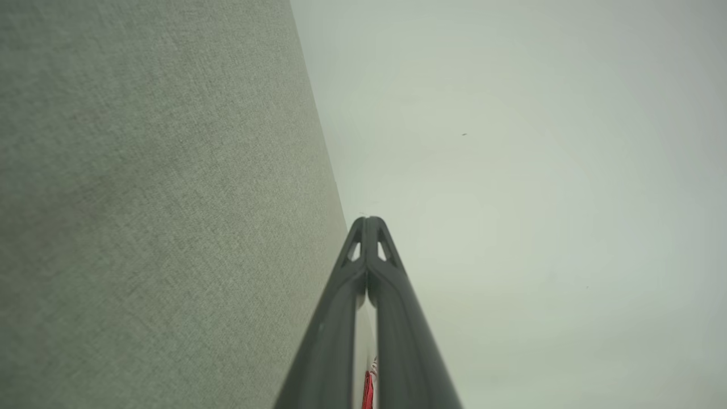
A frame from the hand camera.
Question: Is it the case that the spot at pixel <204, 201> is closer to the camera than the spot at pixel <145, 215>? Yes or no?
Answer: no

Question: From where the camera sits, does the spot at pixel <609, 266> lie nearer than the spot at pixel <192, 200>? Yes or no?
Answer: no

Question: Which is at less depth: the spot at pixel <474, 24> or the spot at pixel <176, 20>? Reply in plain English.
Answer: the spot at pixel <176, 20>

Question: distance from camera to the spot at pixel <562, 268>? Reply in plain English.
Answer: It's about 63.8 centimeters away.

